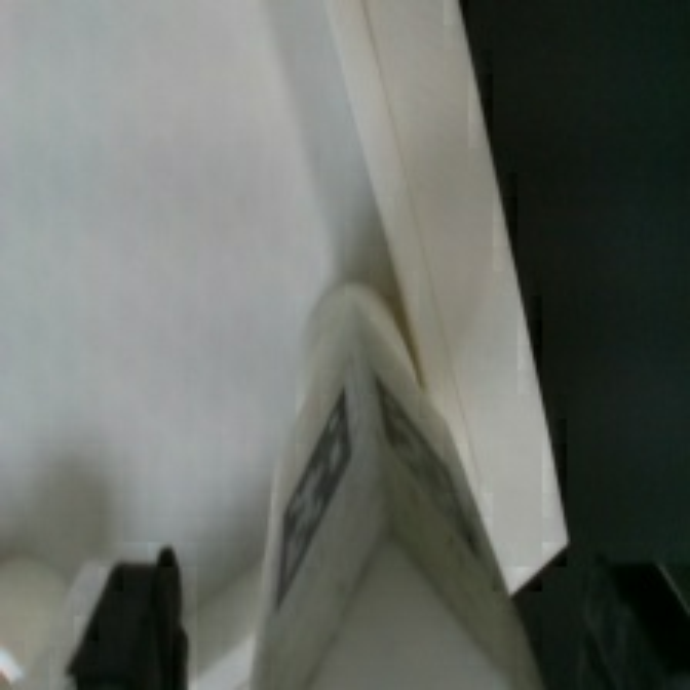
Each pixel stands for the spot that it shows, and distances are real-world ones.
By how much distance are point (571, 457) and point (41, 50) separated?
0.177 metres

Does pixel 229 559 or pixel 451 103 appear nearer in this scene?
pixel 451 103

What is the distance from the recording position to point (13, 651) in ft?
0.476

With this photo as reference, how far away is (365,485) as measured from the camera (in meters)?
0.067

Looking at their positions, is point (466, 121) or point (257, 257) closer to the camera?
point (466, 121)

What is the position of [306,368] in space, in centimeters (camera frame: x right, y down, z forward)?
(-1.3, 0.5, 14.4)

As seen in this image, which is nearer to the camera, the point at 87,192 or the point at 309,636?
the point at 309,636

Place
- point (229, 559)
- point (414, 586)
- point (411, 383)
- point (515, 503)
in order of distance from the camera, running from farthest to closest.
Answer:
point (229, 559) > point (515, 503) > point (411, 383) > point (414, 586)

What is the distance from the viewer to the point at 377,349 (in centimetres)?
10.8

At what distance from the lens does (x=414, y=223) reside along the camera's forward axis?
4.90 inches

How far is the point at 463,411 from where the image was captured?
0.133 meters

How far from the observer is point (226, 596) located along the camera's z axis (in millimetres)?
158

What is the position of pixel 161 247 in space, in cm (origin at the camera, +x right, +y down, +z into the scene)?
(-5.6, -1.5, 14.4)

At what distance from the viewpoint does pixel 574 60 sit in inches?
5.82

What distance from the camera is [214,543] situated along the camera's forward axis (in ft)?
0.521

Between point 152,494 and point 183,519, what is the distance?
0.41 inches

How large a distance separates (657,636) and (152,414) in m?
0.133

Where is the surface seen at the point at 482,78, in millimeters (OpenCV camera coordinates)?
(40, -44, 146)

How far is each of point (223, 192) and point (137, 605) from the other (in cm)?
8.4

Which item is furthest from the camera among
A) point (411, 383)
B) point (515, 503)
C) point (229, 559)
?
point (229, 559)

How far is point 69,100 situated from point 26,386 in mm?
50

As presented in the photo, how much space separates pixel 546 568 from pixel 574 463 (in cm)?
2.3

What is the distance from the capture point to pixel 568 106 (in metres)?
0.150
